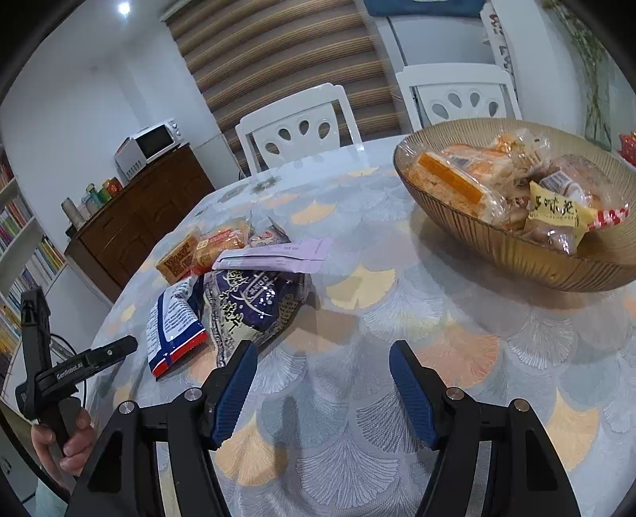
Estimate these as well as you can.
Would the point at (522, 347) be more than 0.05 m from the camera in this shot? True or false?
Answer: True
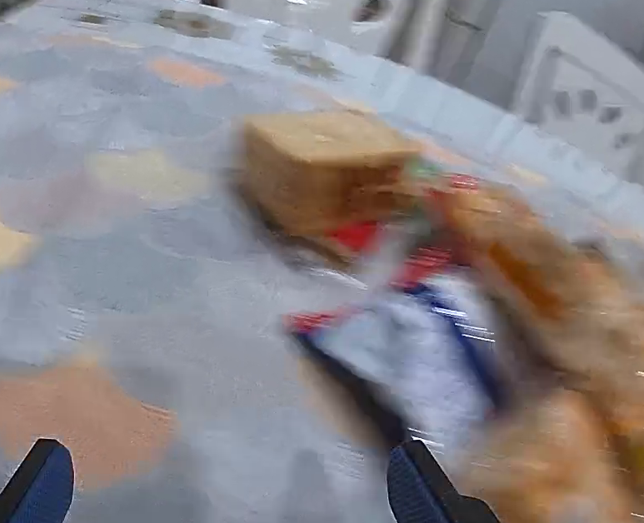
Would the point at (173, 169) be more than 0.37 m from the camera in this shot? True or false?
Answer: False
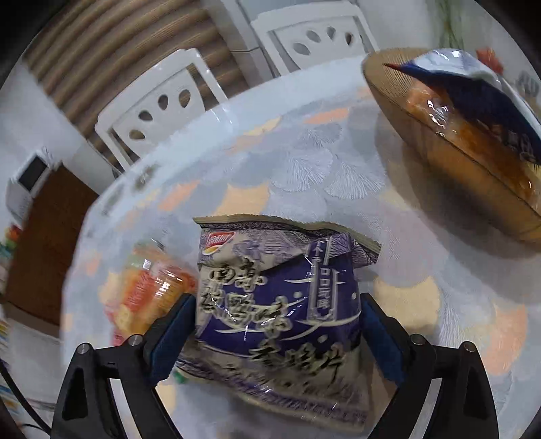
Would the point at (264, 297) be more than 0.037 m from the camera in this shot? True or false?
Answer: True
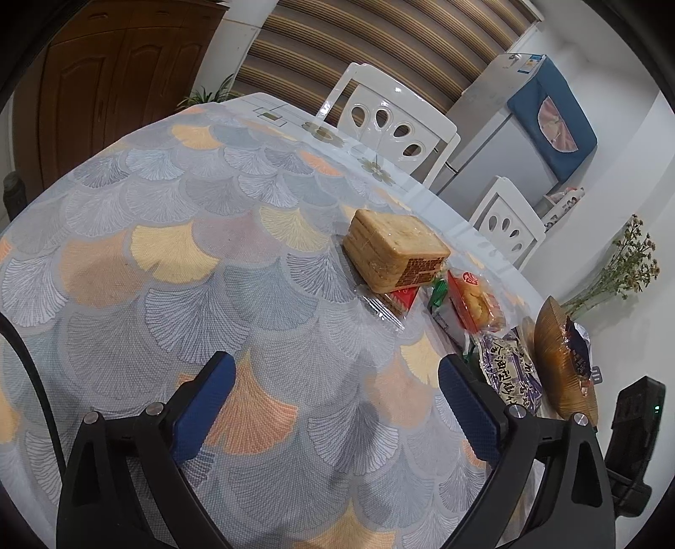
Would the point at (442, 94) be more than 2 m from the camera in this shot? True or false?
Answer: False
